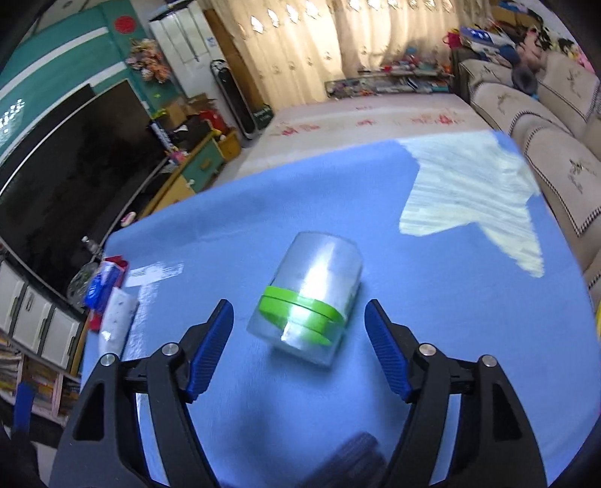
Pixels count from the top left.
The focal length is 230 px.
From the look of it, the blue cloth at pixel (432, 263) is 6 in from the camera.
The surface at (258, 71) sits 80 in from the camera.
From the look of it, the surface at (450, 262) is 6 in from the camera.
From the look of it, the surface at (466, 217) is 6 in from the camera.
